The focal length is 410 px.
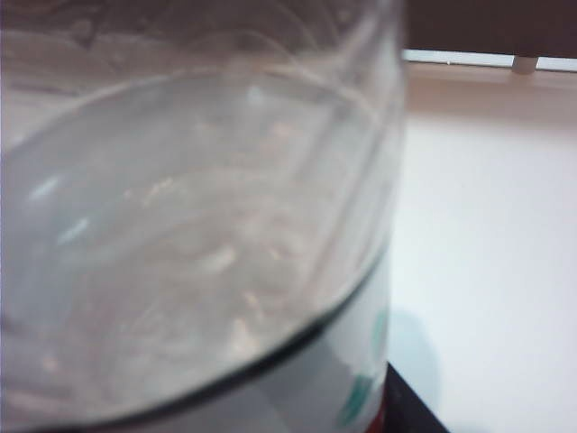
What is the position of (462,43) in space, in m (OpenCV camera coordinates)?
(0.182, -0.185, 0.445)

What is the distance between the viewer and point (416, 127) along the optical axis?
0.425m

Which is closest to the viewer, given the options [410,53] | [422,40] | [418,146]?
[418,146]

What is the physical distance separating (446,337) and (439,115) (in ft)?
0.805

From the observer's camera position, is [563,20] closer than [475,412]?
No

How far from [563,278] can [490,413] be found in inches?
4.50

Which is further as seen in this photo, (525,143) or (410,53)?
(410,53)

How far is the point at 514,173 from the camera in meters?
0.363

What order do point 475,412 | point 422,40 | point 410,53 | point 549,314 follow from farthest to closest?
point 410,53 > point 422,40 > point 549,314 > point 475,412

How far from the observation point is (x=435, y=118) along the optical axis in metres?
0.430

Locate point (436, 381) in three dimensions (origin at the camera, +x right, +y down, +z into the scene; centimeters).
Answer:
(9.2, 10.6, 26.4)

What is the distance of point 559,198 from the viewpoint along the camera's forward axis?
338 millimetres

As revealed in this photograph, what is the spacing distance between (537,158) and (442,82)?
149 millimetres

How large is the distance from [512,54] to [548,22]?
4.7 cm

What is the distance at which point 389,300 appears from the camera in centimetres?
30.3

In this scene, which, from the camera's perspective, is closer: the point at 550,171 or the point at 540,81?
the point at 550,171

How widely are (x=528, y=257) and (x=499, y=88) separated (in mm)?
221

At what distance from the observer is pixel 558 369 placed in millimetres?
256

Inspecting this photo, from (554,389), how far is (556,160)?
20.7 centimetres

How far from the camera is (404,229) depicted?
13.52 inches

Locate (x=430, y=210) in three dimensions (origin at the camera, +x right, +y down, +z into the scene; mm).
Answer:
(117, -4, 352)

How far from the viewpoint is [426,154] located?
0.396m

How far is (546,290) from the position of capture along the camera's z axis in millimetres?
290
